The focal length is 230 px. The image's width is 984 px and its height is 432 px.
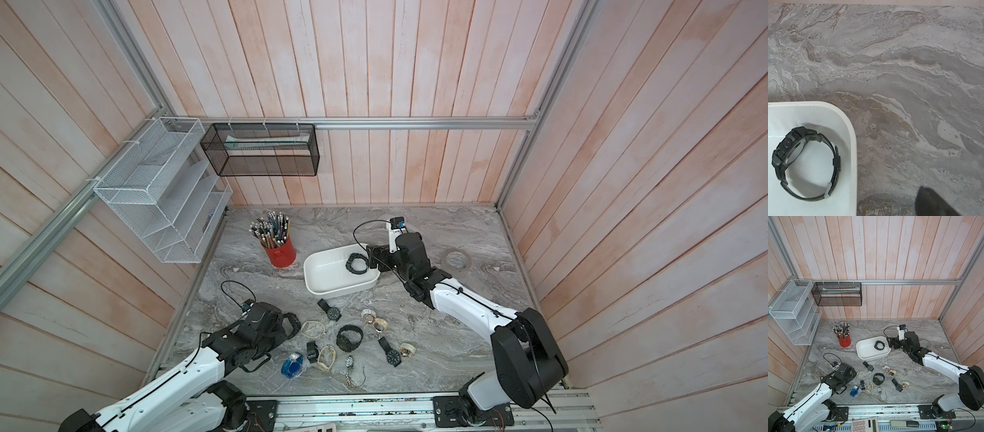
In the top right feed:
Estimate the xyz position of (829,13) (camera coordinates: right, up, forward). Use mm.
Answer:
(-95, 182, 440)

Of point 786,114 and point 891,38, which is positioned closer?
point 786,114

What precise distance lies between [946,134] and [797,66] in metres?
0.248

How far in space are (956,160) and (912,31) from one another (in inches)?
7.95

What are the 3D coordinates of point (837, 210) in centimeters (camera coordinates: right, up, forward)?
(-4.6, -10.7, 27.2)

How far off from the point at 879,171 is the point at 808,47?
0.786 feet

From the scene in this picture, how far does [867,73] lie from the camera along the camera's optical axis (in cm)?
36.1

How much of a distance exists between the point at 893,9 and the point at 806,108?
0.854ft

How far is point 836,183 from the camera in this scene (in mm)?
276

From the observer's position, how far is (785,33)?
423 mm

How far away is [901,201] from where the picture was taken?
0.281 meters

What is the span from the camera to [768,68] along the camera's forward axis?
383 mm

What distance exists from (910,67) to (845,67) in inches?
3.94

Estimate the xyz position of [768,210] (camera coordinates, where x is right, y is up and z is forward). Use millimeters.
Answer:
(-133, -118, 275)

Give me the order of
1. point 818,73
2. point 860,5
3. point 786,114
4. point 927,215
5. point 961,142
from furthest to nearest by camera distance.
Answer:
1. point 860,5
2. point 818,73
3. point 961,142
4. point 786,114
5. point 927,215

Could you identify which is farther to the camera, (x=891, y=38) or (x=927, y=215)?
(x=891, y=38)

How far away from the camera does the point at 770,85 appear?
365mm

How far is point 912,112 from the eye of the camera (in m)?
0.327

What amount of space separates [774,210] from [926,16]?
0.364m

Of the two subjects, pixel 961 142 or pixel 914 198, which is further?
pixel 961 142

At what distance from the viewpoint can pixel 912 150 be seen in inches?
12.00

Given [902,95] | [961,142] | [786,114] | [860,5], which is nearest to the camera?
[786,114]

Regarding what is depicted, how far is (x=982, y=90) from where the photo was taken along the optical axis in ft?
1.108
